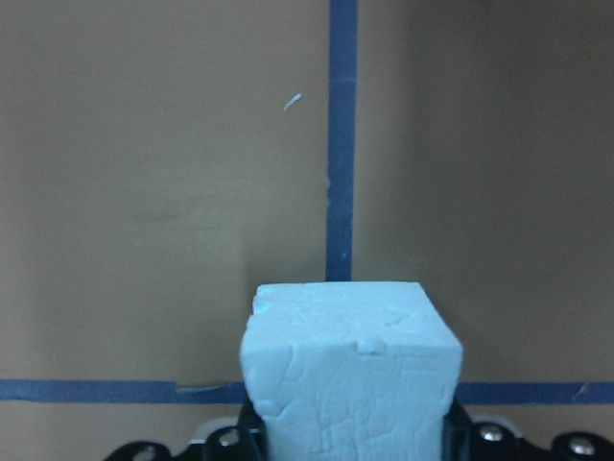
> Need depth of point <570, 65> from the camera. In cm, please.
roughly 16.0 centimetres
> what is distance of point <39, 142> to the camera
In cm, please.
roughly 16.4 centimetres
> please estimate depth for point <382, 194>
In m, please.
roughly 0.168 metres
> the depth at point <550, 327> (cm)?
roughly 17.8 centimetres
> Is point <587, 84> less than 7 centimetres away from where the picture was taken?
no
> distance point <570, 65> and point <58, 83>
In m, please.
roughly 0.185 metres
